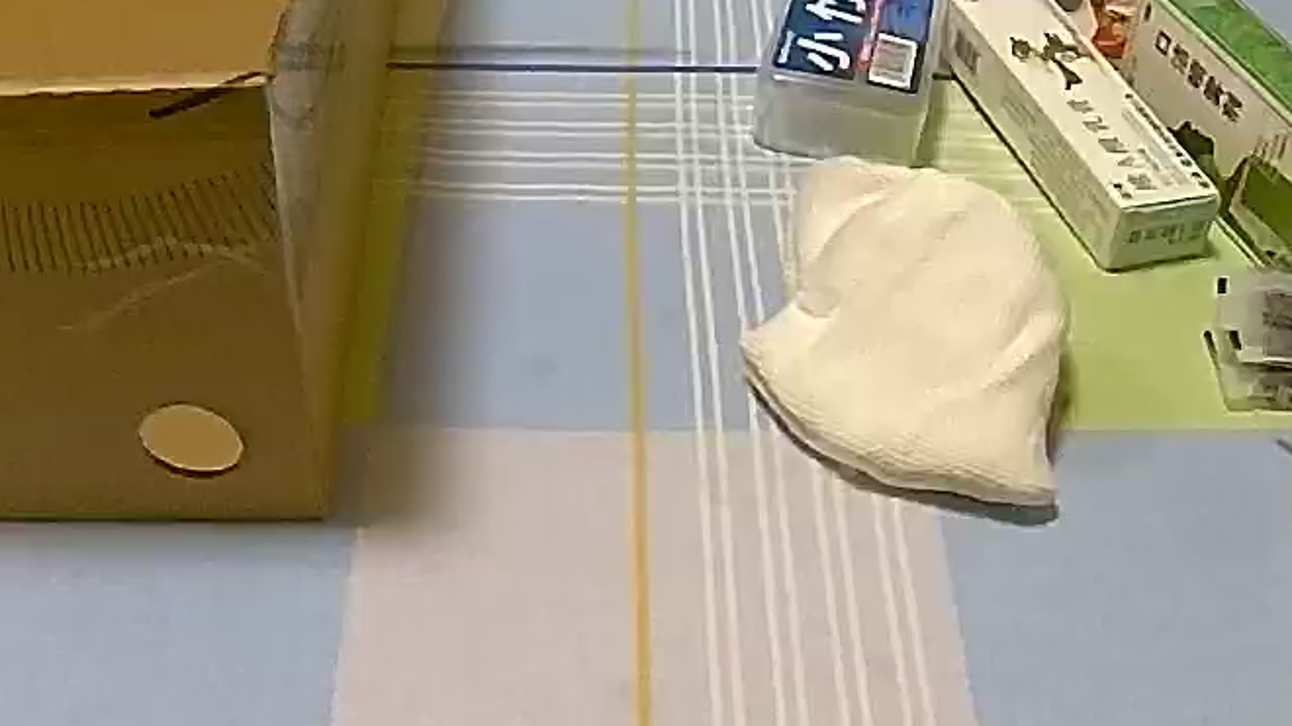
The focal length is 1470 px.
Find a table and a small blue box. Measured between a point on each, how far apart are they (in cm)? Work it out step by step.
Table: pixel (517, 693), depth: about 32.8 cm
Small blue box: pixel (854, 79), depth: about 47.2 cm
Gap in the image plane: about 19.1 cm
Depth gap = 47.2 - 32.8 = 14.4 cm
Straight-line distance = sqrt(gap in the image plane^2 + depth gap^2) = sqrt(19.1^2 + 14.4^2) = 23.9 cm
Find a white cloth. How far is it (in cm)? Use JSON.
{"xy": [913, 357], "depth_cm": 38.3}
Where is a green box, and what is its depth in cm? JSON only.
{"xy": [1271, 118], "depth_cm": 45.5}
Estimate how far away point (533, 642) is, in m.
0.34
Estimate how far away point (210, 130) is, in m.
0.26
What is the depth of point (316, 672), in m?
0.32
